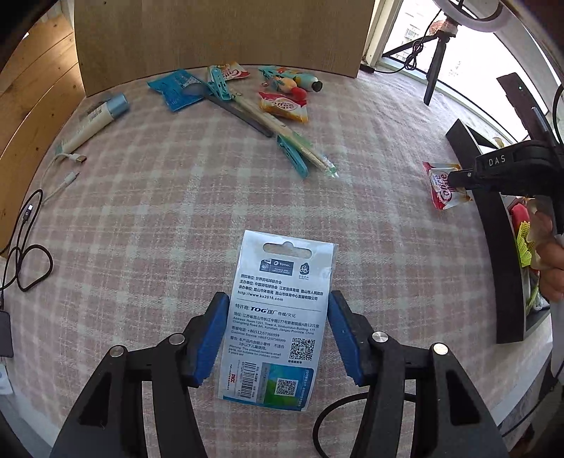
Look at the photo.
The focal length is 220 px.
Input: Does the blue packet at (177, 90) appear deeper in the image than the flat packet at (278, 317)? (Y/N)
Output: Y
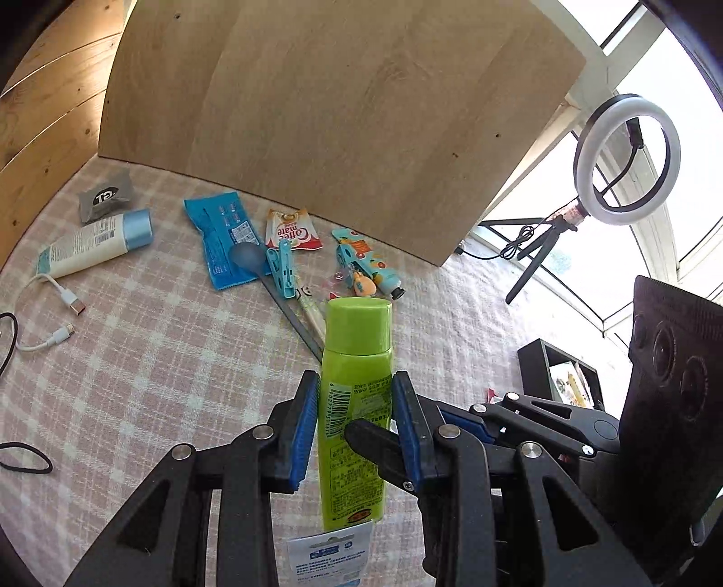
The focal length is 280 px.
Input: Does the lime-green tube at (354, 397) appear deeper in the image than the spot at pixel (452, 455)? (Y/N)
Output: Y
